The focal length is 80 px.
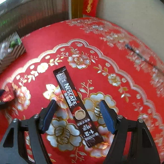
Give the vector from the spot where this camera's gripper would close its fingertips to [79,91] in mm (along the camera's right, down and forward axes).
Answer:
(2, -22, 5)

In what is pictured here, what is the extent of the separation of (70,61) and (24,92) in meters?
0.118

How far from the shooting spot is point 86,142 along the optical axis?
0.090 metres

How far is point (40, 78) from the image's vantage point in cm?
14.1

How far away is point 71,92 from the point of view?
0.122m

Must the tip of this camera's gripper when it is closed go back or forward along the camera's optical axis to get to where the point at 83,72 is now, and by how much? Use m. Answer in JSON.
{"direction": "forward", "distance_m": 0.023}

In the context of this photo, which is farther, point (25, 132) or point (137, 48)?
point (137, 48)

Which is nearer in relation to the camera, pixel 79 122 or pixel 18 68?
pixel 79 122

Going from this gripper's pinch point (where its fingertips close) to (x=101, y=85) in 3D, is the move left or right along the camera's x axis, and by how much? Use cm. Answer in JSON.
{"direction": "right", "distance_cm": 4.3}

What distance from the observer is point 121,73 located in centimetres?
15.7

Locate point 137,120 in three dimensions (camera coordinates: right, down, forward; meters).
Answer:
(0.066, 0.045, 0.065)

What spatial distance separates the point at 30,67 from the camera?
0.505 ft

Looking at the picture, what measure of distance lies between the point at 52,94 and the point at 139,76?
202mm

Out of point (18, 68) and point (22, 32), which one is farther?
point (22, 32)

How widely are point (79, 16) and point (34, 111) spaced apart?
0.701 m

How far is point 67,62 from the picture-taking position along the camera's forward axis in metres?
0.163

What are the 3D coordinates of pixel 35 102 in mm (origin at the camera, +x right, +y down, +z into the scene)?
(-83, 37, 117)

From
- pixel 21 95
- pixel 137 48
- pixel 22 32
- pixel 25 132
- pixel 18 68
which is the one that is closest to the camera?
pixel 25 132

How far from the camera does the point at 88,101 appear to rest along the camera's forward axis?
12.6cm

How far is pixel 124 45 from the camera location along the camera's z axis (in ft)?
0.712

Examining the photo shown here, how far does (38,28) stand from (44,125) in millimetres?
615

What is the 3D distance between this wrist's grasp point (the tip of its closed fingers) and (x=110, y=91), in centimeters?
6.2

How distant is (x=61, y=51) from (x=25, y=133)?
0.655ft

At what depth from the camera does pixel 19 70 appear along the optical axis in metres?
0.150

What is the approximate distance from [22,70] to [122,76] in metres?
0.237

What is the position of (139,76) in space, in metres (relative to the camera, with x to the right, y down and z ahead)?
(0.146, -0.013, 0.157)

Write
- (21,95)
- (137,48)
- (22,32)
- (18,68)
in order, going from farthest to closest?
(22,32) > (137,48) > (18,68) > (21,95)
